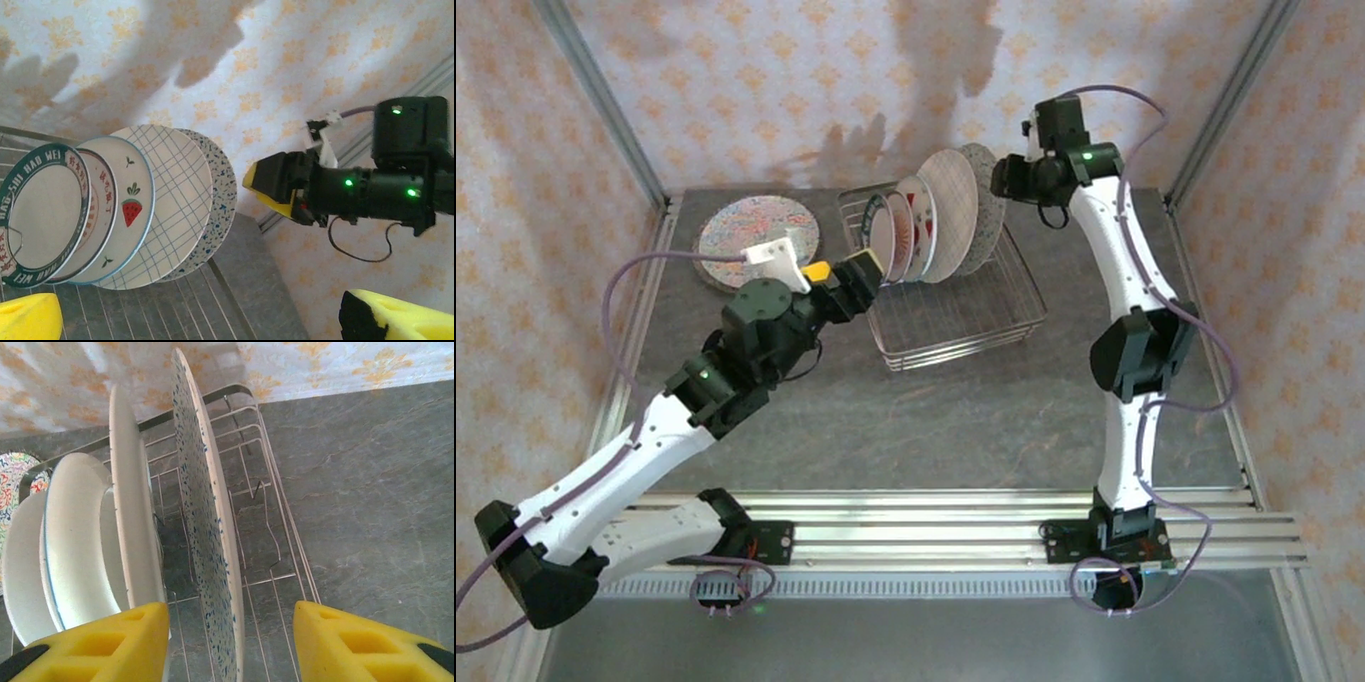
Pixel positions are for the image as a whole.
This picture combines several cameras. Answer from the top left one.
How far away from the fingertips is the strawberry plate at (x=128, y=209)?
approximately 13.0 inches

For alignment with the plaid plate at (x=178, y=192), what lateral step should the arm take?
left 1.3 inches

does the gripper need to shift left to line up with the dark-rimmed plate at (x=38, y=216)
yes

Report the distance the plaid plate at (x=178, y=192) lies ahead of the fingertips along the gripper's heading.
approximately 13.0 inches

